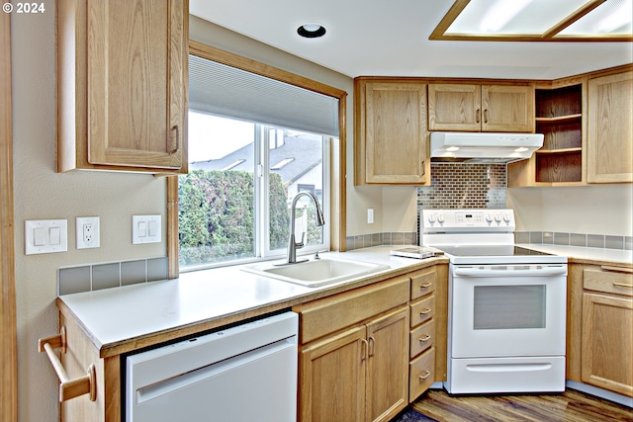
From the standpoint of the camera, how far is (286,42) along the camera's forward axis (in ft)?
6.59

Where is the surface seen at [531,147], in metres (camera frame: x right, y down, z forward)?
(1.47, -0.43, 2.54)

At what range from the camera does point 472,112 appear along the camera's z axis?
2619mm

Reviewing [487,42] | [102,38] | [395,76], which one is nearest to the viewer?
[102,38]

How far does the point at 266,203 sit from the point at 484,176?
1810 millimetres

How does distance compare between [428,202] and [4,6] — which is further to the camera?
[428,202]

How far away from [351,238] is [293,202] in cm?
73

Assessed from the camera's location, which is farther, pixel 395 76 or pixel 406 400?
pixel 395 76

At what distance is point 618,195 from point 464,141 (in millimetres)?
1242

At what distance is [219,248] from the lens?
1.96m

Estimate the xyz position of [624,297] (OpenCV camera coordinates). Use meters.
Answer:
(1.80, 0.51, 2.18)

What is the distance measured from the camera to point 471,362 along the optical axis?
228cm

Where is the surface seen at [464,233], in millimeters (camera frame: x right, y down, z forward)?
(1132, 174, 2850)

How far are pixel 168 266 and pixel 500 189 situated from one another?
8.30 feet

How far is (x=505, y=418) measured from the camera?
6.79ft

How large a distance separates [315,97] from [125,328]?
178cm

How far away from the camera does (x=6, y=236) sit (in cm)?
120

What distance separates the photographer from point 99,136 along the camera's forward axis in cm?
112

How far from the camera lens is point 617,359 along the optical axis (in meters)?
2.22

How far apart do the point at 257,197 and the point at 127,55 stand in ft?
3.59

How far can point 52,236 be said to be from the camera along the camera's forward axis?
130 centimetres

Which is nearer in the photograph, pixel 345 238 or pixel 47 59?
pixel 47 59

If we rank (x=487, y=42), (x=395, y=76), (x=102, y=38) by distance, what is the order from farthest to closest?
1. (x=395, y=76)
2. (x=487, y=42)
3. (x=102, y=38)
